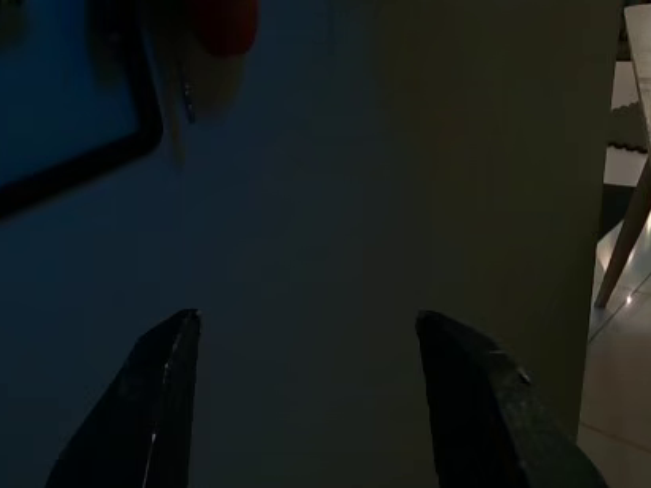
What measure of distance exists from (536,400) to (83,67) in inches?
6.69

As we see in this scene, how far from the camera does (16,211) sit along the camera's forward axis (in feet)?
0.631

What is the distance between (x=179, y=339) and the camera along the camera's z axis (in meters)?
0.100

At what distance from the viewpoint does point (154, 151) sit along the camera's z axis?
0.229 m

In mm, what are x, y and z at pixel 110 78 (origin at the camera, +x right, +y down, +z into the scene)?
(-71, -54, 204)

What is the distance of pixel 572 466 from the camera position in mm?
75

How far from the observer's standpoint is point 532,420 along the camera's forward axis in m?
0.080

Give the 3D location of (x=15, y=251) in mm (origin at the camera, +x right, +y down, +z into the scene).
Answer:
(-100, 2, 195)

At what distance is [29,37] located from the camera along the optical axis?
17.9cm

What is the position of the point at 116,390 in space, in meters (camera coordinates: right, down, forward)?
(-0.029, 0.020, 0.085)

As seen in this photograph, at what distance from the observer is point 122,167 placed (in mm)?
220

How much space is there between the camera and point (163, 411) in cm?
8.0

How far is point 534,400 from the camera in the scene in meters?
0.084

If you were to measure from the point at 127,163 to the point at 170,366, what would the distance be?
14.7 cm
